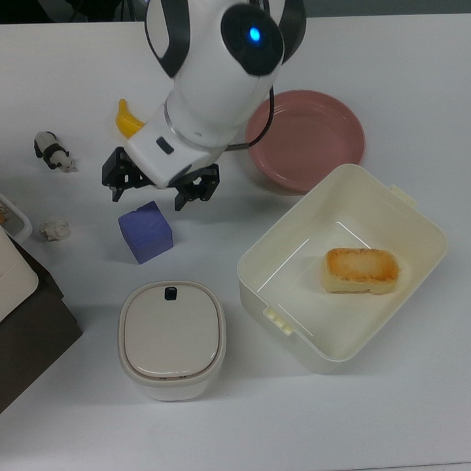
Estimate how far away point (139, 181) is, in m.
0.751
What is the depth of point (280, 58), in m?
0.557
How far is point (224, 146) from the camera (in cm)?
64.8
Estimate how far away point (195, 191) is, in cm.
80.9
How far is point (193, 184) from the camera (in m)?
0.812
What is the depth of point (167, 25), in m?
0.579
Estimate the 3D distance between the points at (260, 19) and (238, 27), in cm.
2.8
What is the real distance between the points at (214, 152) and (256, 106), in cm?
8.4
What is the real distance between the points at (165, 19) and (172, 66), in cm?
4.5
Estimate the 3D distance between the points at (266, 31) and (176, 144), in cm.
15.5
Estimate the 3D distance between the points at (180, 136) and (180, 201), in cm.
20.9
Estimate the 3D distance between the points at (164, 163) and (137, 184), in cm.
13.6
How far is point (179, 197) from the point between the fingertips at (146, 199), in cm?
4.7
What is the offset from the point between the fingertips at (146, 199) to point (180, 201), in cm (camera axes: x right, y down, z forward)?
4.9, 0.3, -0.2
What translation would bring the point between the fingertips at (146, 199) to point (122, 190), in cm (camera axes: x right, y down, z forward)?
-2.6, -1.0, -5.5
